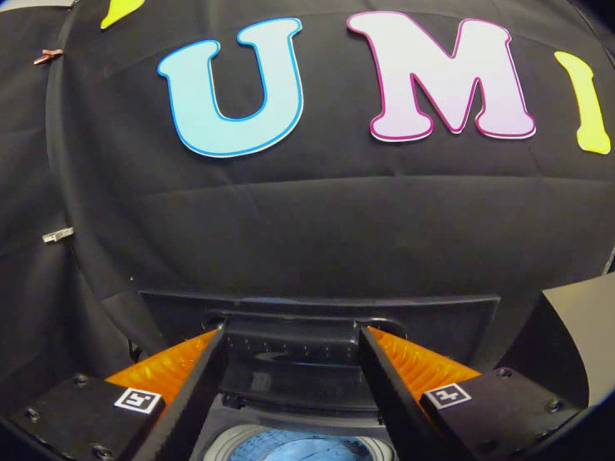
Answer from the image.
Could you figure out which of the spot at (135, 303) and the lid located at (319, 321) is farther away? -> spot at (135, 303)
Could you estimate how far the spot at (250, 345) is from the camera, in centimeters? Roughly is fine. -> 22
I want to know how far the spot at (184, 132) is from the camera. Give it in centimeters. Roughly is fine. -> 48
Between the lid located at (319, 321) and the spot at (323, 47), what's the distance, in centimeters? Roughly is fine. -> 50
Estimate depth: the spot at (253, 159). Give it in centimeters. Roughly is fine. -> 49
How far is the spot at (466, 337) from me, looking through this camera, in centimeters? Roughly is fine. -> 20
